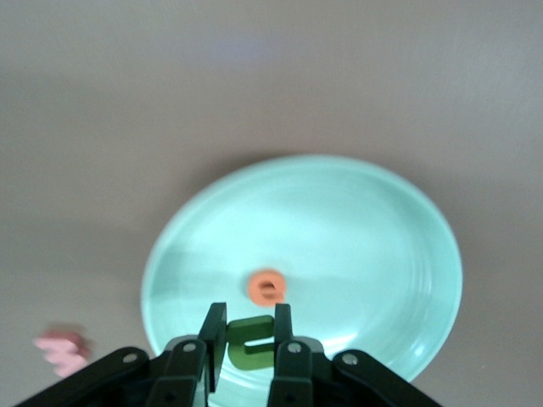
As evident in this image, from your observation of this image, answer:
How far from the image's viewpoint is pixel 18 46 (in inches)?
6.59

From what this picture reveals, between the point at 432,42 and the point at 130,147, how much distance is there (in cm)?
17.8

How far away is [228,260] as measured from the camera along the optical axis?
211 mm

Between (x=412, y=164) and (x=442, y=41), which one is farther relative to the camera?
(x=412, y=164)

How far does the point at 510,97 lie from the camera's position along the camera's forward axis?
0.190 metres

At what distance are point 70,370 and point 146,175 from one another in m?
0.161

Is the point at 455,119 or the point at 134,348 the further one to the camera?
the point at 455,119

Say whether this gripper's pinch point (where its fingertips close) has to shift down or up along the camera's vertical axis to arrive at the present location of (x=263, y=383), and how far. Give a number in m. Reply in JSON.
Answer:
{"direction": "down", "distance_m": 0.075}

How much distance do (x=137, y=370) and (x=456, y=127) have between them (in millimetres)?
203

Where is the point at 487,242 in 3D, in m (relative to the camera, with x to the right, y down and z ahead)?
(0.147, 0.026, 0.223)

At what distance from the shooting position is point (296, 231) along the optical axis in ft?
0.678

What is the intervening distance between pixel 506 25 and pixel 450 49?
0.102 feet

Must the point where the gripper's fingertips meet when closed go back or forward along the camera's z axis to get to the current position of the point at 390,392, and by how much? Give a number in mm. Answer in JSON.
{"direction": "back", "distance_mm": 70}

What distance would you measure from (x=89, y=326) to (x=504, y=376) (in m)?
0.327

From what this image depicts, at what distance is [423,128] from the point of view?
0.194 meters

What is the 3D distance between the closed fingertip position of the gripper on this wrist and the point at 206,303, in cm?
6.7

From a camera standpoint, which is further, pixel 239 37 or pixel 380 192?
pixel 380 192

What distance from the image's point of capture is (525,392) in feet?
0.903

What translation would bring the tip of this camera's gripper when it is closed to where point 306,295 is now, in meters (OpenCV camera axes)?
(0.033, 0.002, 0.061)

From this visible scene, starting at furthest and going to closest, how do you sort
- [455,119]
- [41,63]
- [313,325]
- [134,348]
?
[313,325] > [455,119] > [41,63] > [134,348]

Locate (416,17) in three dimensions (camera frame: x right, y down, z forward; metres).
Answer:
(0.076, -0.100, 0.173)

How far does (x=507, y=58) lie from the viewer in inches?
7.18

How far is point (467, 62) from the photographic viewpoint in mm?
182

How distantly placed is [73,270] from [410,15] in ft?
0.830

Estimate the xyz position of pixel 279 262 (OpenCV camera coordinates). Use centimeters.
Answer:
(0.4, 3.7, 21.4)

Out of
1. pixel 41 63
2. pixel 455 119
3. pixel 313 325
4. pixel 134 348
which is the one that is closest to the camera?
pixel 134 348

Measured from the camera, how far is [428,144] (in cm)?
19.7
